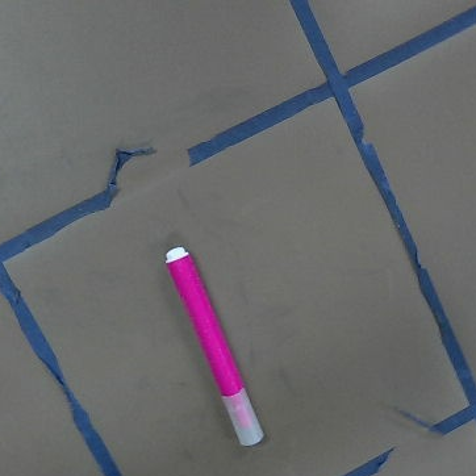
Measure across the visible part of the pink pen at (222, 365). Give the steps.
Physical span ≈ 13.4 cm
Edge pixels: (174, 249), (255, 444)
Span in pixels = sqrt((255 - 174)^2 + (444 - 249)^2) = 211 px
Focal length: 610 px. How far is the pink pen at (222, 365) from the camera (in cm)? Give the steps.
Depth = focal length * physical span / span in pixels = 610 * 13.4 / 211 = 38.7 cm
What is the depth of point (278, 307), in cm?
39.5
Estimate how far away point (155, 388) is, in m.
0.390
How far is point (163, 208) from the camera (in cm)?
37.8
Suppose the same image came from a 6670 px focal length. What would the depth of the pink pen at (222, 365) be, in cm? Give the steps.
Depth = focal length * physical span / span in pixels = 6670 * 13.4 / 211 = 423.6 cm
